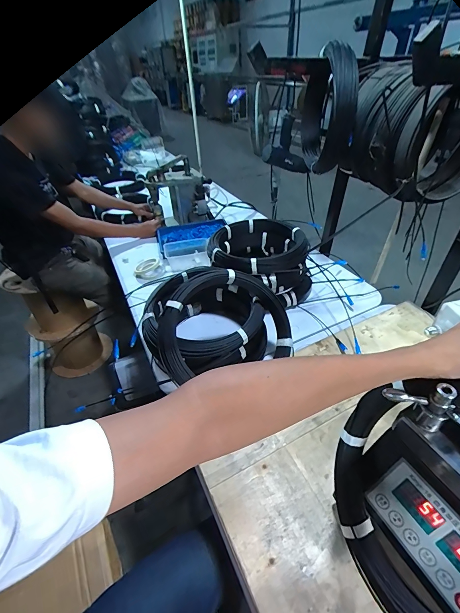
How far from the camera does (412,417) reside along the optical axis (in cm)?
37.5

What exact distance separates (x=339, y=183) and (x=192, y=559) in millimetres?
1108

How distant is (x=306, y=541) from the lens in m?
0.47

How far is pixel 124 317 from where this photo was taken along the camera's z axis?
1635 millimetres

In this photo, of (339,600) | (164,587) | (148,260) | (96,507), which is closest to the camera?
(96,507)

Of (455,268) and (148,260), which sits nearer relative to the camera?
(455,268)

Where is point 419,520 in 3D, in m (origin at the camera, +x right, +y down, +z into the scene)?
(0.233, 0.264, 0.365)

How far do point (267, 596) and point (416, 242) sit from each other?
1370 mm

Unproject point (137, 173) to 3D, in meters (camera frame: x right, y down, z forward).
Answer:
(-0.668, -0.963, 2.147)

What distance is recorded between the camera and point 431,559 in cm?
35.2

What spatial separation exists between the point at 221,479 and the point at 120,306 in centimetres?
116.5

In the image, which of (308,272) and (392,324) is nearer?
(392,324)

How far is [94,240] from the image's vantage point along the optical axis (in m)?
1.50

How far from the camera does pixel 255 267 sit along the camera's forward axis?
0.82 meters

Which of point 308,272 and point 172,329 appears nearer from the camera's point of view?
point 172,329

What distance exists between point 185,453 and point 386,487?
315 millimetres

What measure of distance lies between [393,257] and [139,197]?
4.566 feet

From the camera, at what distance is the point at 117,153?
221.4cm

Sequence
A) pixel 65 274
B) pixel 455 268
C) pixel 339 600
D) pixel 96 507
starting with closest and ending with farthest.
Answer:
pixel 96 507 < pixel 339 600 < pixel 455 268 < pixel 65 274

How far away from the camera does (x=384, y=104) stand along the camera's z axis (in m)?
0.67

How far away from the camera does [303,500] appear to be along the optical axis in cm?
51.3

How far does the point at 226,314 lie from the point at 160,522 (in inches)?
34.47

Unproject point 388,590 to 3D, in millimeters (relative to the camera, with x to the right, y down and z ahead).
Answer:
(180, 323, 337)
